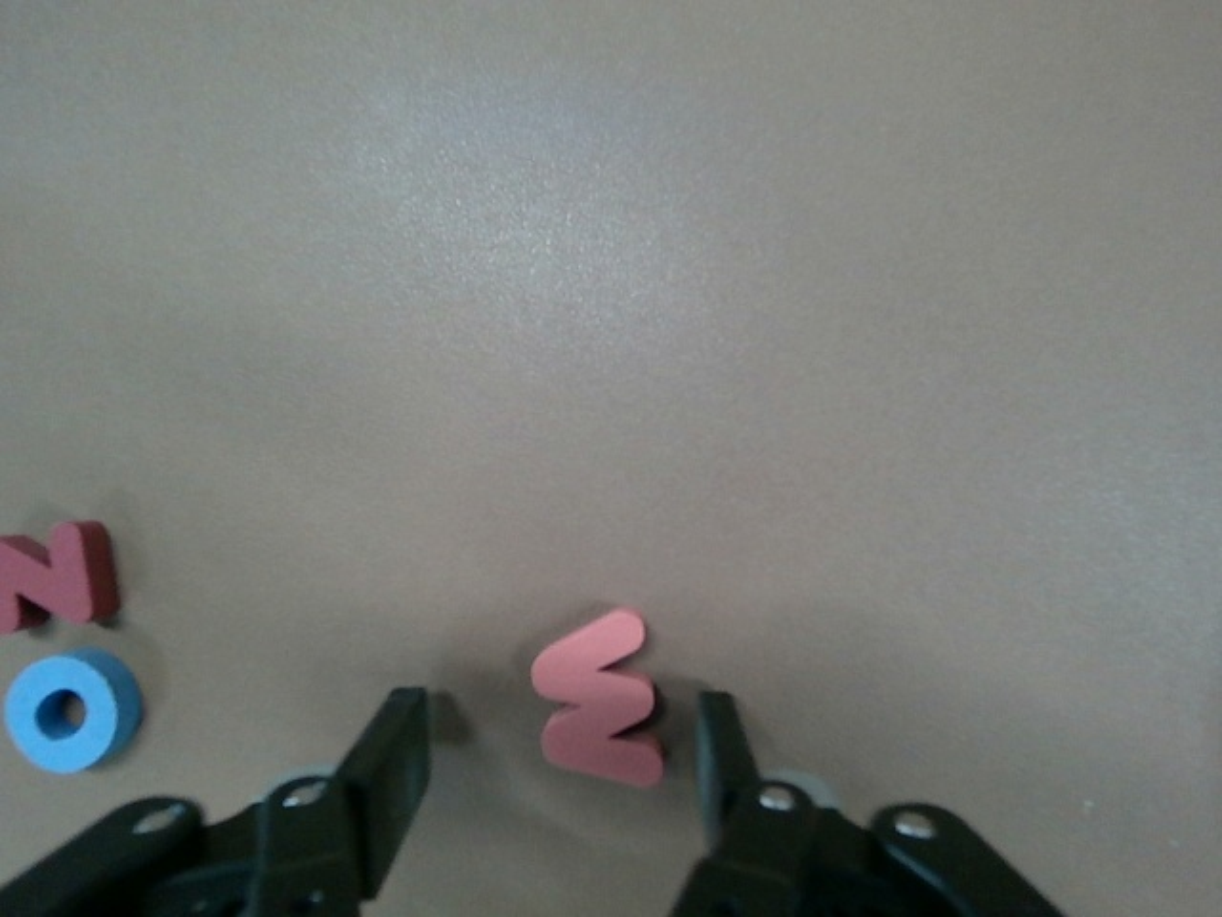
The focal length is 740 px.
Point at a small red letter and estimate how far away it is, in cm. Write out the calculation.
Position in the image: (52, 572)
Endpoints: (51, 529), (60, 617)
Size in pixels = √((60 − 51)² + (617 − 529)²) = 88 px
Actual size ≈ 1.9 cm
Distance = focal length × actual size / size in pixels = 740 × 1.9 / 88 = 16.0 cm
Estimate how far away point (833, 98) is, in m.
0.159
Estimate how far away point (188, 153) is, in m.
0.166
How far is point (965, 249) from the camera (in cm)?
15.6
